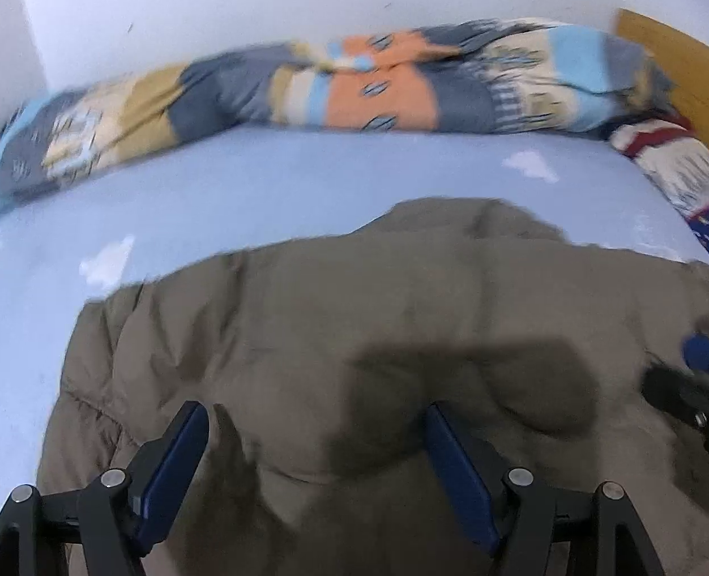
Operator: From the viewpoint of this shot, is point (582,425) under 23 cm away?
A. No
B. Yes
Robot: B. Yes
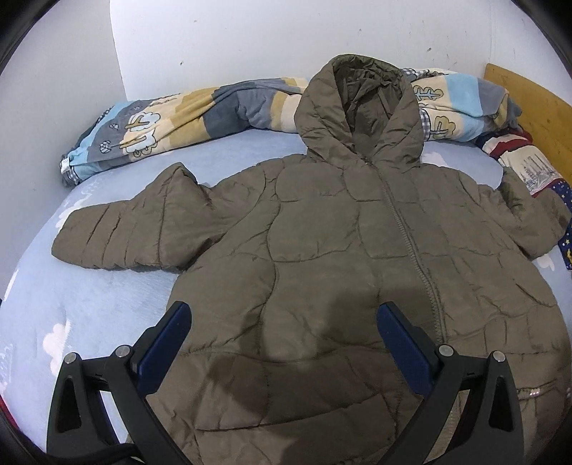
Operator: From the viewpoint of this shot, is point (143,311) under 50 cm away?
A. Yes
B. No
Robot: A. Yes
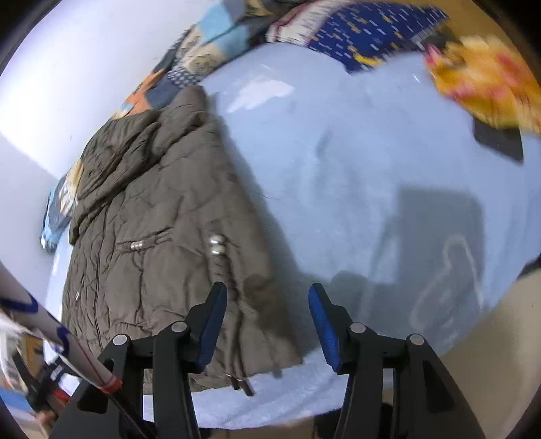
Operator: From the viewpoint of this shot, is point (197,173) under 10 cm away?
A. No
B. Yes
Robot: A. No
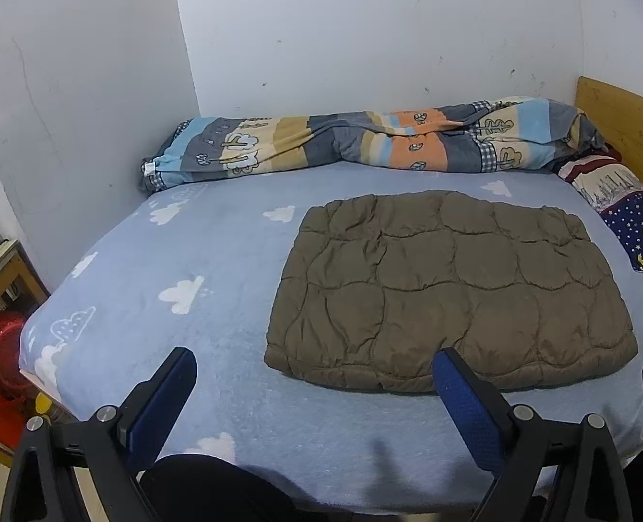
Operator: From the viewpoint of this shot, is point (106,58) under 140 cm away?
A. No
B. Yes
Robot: B. Yes
